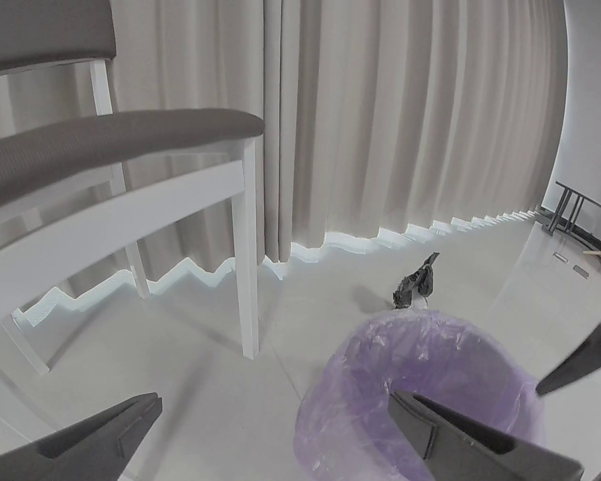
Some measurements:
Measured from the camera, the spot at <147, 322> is 52.0 cm away.
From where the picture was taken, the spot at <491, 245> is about 116.1 cm away.
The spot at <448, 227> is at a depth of 131.1 cm.
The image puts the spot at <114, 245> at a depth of 15.7 cm.
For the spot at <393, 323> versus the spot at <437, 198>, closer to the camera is the spot at <393, 323>.
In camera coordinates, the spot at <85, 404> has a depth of 29.5 cm.
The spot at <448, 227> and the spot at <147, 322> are 148.5 cm apart.
